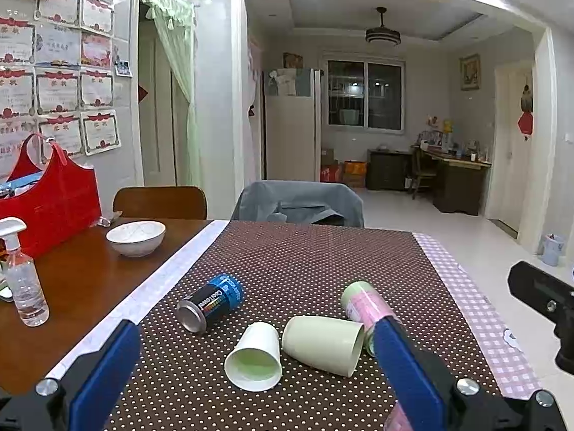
Prompt: How far back from the lens is the red bag near <59, 207>?
[a] 87.7 cm
[b] 61.8 cm
Response: a

Prompt: For a 2 cm opening, is the dark can near <220, 296> narrow enough?
[a] Yes
[b] No
Response: b

Prompt: Measure the white bowl near <130, 243> to the white paper cup near <253, 362>, straight line.
[a] 50.4 cm
[b] 73.4 cm
Response: a

Prompt: Find which of the white paper cup near <253, 362> and the white bowl lies farther from the camera.
[a] the white paper cup
[b] the white bowl
Response: b

Prompt: distance the red bag near <59, 207> and the dark can near <220, 296>
[a] 141.7 cm
[b] 35.9 cm
[c] 71.3 cm
[d] 281.6 cm
Response: c

